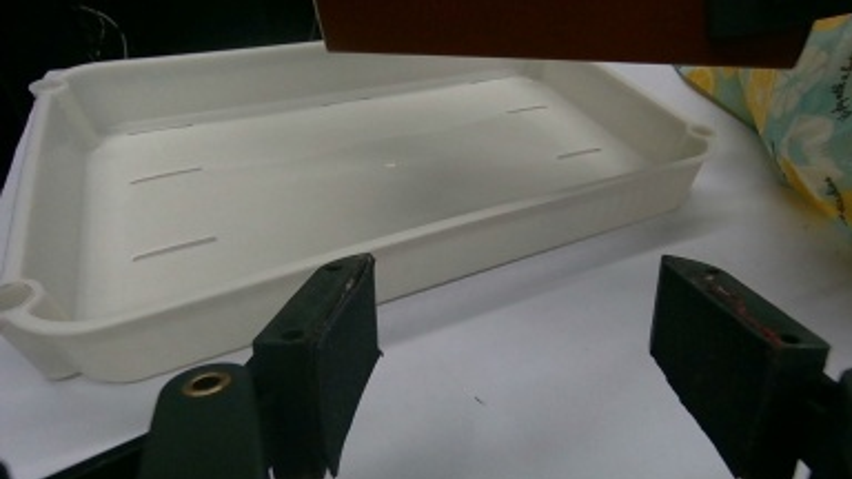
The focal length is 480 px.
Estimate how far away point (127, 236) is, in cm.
22.6
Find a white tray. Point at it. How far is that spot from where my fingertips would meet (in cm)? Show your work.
Where the fingertips would meet: pixel (511, 294), depth ≈ 11.4 cm
White tray: pixel (227, 167), depth ≈ 27.1 cm
Forward = object depth - fingertip depth = 27.1 - 11.4 = 15.7 cm
Right of the fingertips ≈ -14.7 cm
Down from the fingertips ≈ -6.1 cm
Total distance = sqrt(forward^2 + right^2 + down^2) = sqrt(15.7^2 + (-14.7)^2 + (-6.1)^2) = 22.4 cm
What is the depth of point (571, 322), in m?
0.21
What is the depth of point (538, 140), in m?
0.32
